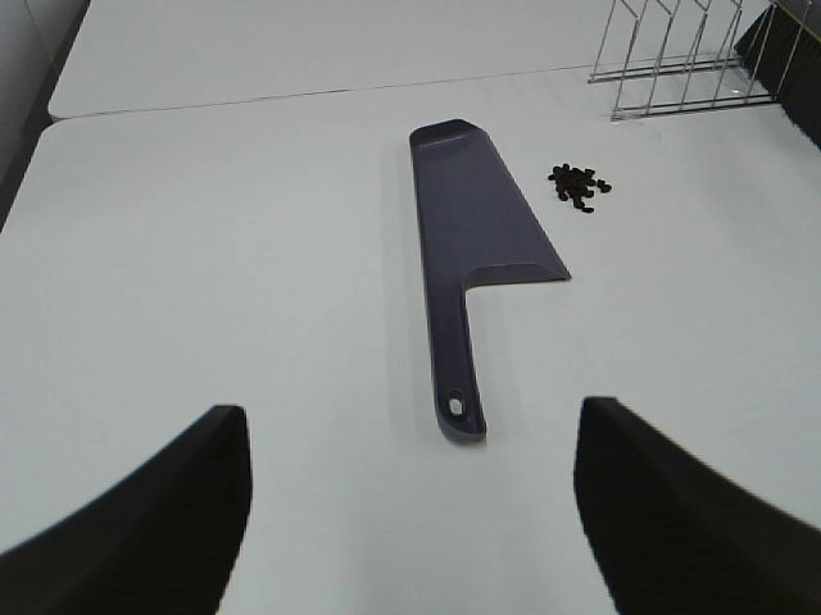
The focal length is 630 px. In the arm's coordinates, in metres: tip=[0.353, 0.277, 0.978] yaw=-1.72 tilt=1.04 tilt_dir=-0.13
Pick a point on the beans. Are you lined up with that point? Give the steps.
Beans: pixel (577, 186)
Going straight down, the gripper lands: below the image
Gap right in the image ≈ 0.140 m
Gap up in the image ≈ 0.341 m
Image right, in the arm's axes = (cos(yaw), sin(yaw)) = (cos(-1.72), sin(-1.72)) = (-0.149, -0.989)
Image up, in the arm's axes = (-sin(yaw), cos(yaw)) = (0.989, -0.149)
Move = gap right × image right + gap up × image up = 0.140 × (-0.149, -0.989) + 0.341 × (0.989, -0.149) = (0.316, -0.189) m
New position = tip + move = (0.353, 0.277) + (0.316, -0.189) = (0.669, 0.088) m
Length of the move = √(0.316² + (-0.189)²) = 0.368 m
Lined up (within 0.02 m)? 0.368 ≥ 0.02, so no
